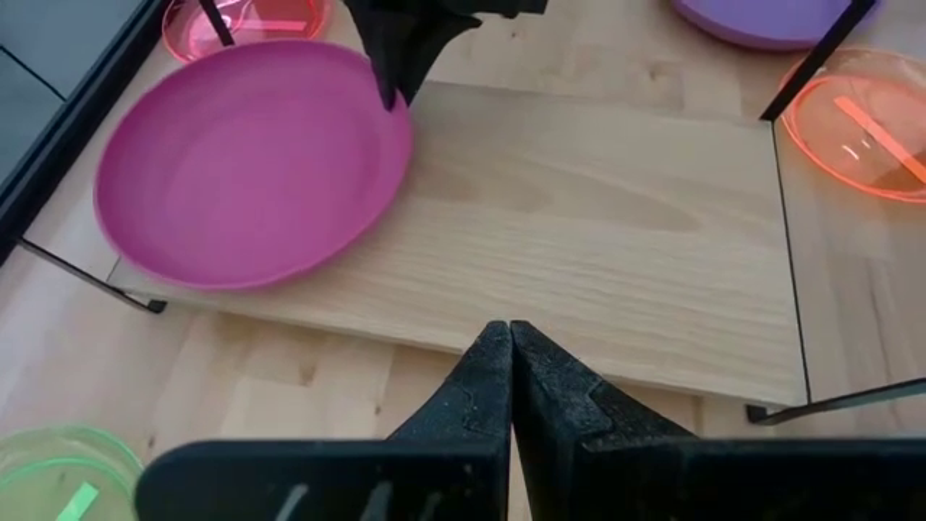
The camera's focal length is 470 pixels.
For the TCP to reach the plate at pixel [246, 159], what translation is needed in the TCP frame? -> 15.5 cm to the left / 1.6 cm up / 21.4 cm forward
